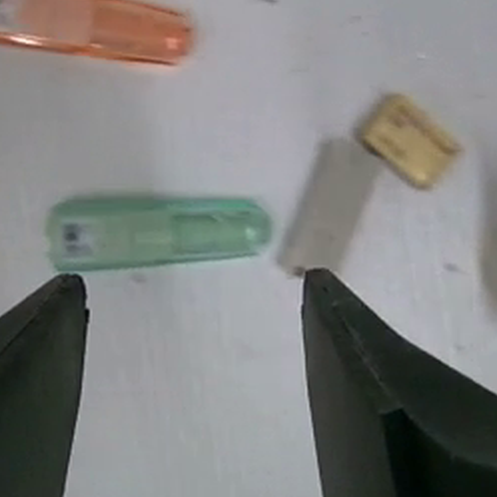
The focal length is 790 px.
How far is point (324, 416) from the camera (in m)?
0.120
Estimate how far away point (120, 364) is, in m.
0.314
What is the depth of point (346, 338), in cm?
10.8
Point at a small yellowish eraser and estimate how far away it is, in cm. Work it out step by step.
Location: (402, 134)
Edge pixels: (375, 112), (443, 171)
Apparent size = sqrt((443 - 375)^2 + (171 - 112)^2) = 90 px
True size ≈ 3.5 cm
Depth = focal length * true size / apparent size = 790 * 3.5 / 90 = 30.7 cm
